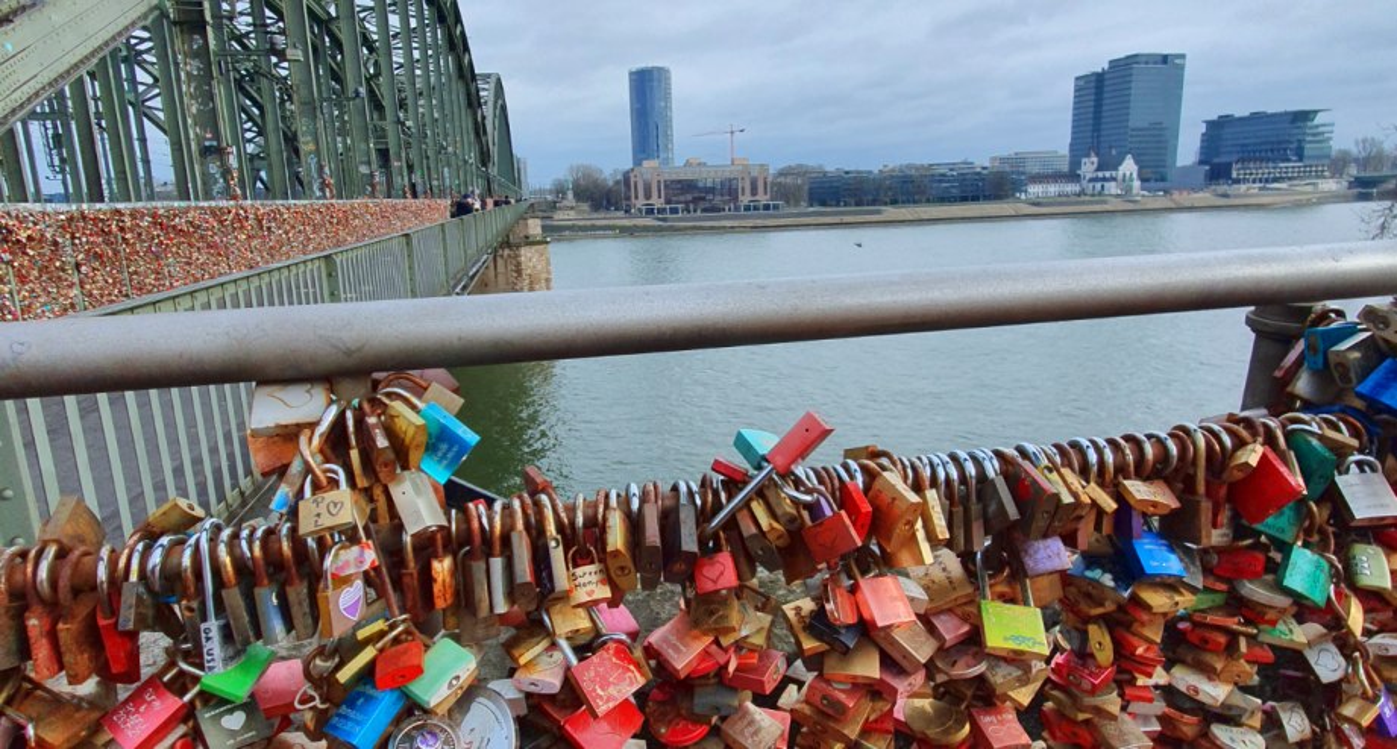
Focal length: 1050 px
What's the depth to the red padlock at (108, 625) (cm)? 60.2 centimetres
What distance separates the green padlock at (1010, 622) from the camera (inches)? 26.7 inches
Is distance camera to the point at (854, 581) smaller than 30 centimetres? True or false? false
